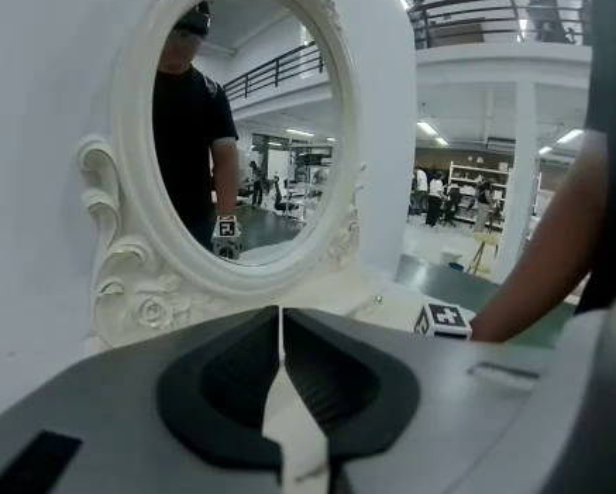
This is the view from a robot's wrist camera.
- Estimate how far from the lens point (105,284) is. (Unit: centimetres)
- about 20.9 cm
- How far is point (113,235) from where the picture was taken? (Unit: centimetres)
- about 20.1 cm
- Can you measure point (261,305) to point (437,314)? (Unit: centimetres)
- about 33.1 cm
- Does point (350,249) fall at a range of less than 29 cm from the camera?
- no
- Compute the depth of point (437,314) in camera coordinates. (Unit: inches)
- about 12.2 in
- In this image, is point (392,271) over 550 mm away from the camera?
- yes
